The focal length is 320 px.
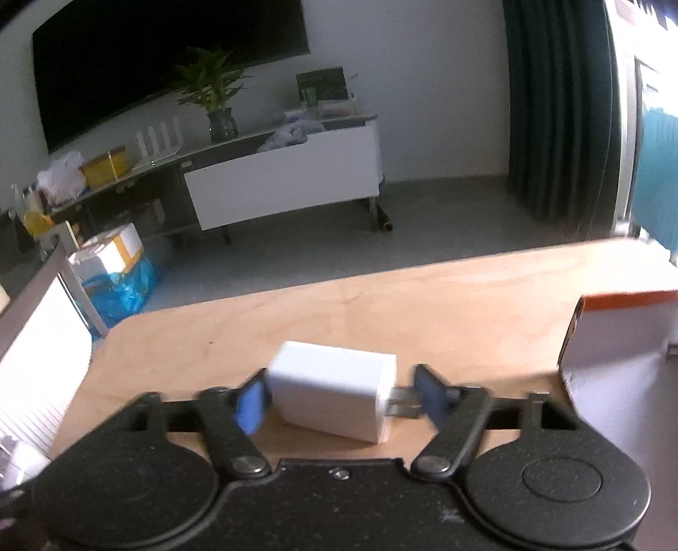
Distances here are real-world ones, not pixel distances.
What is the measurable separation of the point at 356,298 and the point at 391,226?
944 millimetres

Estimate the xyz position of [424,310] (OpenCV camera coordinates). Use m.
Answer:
(0.052, 0.008, 0.195)

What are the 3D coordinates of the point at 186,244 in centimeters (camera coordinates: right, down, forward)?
(-68.4, -23.9, 126.7)

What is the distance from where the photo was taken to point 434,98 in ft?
3.608

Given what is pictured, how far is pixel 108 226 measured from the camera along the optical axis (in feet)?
3.150

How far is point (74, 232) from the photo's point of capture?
0.888 meters

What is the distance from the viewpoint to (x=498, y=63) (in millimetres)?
964

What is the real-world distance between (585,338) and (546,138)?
115.2cm

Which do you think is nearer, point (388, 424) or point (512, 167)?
point (388, 424)

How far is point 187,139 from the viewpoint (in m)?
1.074

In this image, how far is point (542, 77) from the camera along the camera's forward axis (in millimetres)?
763

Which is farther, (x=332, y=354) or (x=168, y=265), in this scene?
(x=168, y=265)

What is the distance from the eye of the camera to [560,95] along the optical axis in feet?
2.352

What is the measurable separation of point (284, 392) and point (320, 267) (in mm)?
873

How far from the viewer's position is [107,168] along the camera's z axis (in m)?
0.942

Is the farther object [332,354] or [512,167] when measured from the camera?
[512,167]

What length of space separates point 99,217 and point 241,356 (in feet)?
4.094

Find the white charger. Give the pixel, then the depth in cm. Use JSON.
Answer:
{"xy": [335, 394], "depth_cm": 10.4}
